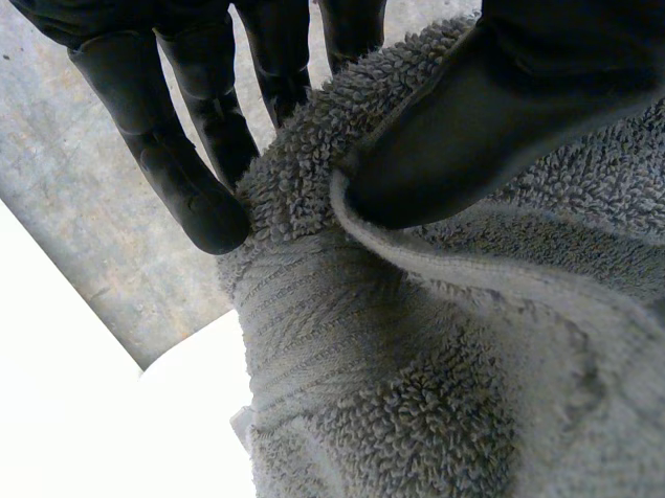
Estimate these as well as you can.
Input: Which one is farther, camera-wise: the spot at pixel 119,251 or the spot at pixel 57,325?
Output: the spot at pixel 119,251
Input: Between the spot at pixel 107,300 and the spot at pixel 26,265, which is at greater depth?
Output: the spot at pixel 107,300
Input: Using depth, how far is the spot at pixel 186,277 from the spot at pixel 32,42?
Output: 384 mm
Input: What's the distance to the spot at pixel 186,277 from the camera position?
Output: 657 mm
